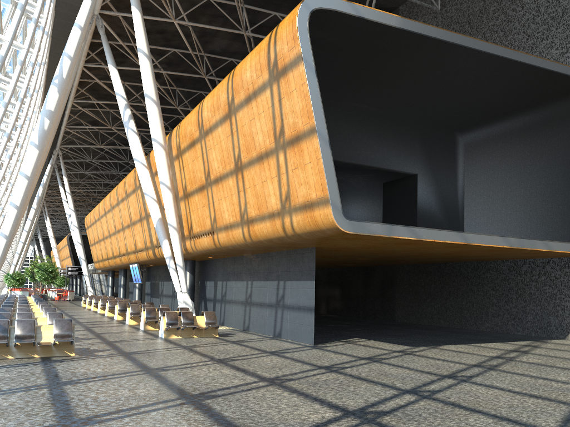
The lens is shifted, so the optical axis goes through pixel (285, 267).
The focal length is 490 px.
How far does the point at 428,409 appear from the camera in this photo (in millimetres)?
7222

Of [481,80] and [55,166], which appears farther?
[55,166]

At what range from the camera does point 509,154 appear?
1966cm

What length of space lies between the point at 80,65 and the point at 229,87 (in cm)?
1895

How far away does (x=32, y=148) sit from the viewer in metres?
17.4

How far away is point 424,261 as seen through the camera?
70.6 ft

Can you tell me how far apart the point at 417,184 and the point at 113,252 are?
24.2 m

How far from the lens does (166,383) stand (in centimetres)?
873

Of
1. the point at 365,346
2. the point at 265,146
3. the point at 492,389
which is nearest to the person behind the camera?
the point at 492,389

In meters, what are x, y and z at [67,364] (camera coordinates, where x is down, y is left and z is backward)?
(2.10, 4.67, -10.54)

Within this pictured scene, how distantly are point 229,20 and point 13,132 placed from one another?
16029 millimetres

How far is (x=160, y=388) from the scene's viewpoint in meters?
8.25

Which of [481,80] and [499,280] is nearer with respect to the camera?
[481,80]

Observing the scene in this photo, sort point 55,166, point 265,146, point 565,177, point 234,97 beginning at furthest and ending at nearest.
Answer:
point 55,166 > point 565,177 > point 234,97 > point 265,146

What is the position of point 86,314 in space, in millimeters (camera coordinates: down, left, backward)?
(2699, 11089, -27423)

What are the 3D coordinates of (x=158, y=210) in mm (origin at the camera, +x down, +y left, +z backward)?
(-2562, 5758, -22315)

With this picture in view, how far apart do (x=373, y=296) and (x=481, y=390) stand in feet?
67.8

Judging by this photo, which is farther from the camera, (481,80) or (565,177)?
(565,177)

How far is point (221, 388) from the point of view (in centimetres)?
836

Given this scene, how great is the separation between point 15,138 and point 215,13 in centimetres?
1672

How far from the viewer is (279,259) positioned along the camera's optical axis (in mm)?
17263

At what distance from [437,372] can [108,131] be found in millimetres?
46358

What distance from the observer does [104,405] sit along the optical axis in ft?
23.1
